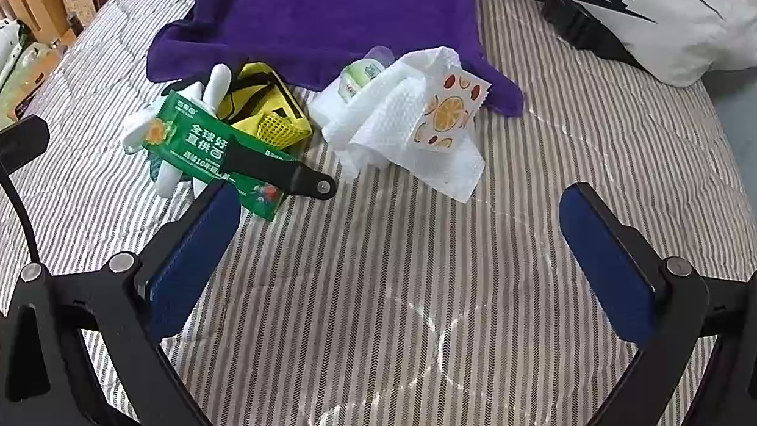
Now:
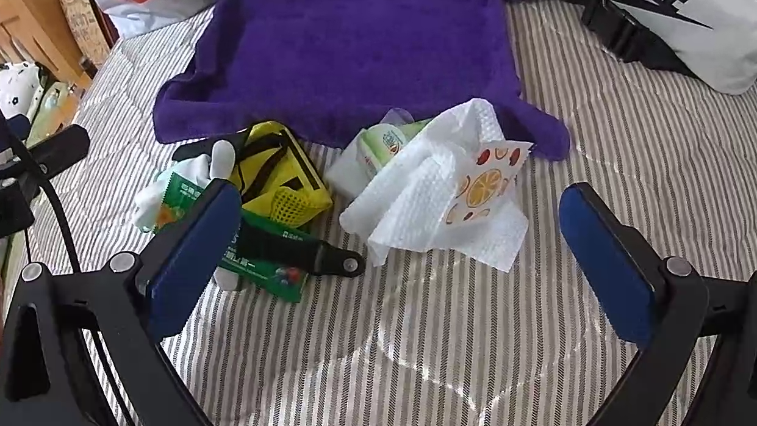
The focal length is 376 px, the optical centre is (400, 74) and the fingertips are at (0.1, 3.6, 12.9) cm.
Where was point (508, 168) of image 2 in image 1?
[470, 102]
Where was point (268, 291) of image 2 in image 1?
[245, 207]
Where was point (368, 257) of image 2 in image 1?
[341, 177]
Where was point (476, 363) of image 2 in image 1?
[436, 283]
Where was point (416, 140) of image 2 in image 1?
[395, 64]
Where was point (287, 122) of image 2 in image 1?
[275, 66]
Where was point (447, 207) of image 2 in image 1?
[417, 123]
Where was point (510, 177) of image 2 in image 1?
[471, 112]
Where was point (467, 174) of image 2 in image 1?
[435, 94]
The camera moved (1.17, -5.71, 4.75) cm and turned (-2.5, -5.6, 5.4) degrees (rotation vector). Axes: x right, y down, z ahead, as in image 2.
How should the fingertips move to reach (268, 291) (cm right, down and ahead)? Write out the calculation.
In image 1: (245, 207)
Lens distortion: too large to triangulate
Depth by eye ~ 23.0 cm
Right of the camera ~ -9.7 cm
Down from the camera ~ 15.9 cm
From the fingertips = (right, down, depth) - fingertips = (-9.7, 15.9, 23.0) - (0.1, 3.6, 12.9) = (-9.8, 12.3, 10.1) cm
If I closed now, would that point be between the fingertips? no
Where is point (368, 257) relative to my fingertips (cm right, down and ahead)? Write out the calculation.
In image 1: (341, 177)
Lens distortion: too large to triangulate
Depth by eye ~ 25.3 cm
Right of the camera ~ -2.3 cm
Down from the camera ~ 13.5 cm
From the fingertips = (right, down, depth) - fingertips = (-2.3, 13.5, 25.3) - (0.1, 3.6, 12.9) = (-2.4, 9.9, 12.4) cm
If I closed now, would that point be between the fingertips? no
